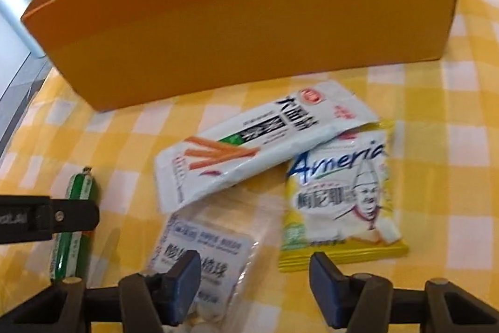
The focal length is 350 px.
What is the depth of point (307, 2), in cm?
19.2
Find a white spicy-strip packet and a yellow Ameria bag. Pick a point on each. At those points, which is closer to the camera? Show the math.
White spicy-strip packet: at (260, 138), depth ≈ 20.4 cm
Yellow Ameria bag: at (337, 193), depth ≈ 18.1 cm
Depths: 18.1 < 20.4
Closer: yellow Ameria bag
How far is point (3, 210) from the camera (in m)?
0.113
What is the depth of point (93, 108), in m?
0.284
